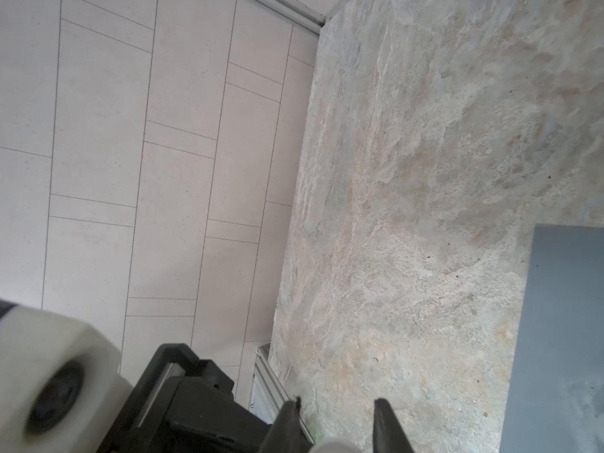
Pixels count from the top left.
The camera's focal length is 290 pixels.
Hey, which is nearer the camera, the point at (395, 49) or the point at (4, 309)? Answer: point at (4, 309)
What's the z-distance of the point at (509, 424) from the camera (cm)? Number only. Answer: 20.9
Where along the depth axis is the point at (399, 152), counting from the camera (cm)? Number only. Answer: 37.7
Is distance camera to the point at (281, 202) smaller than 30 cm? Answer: no
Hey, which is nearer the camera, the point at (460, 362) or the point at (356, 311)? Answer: point at (460, 362)
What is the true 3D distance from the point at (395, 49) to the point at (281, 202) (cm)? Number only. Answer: 40.6
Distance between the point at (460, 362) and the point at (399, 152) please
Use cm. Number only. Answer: 24.3
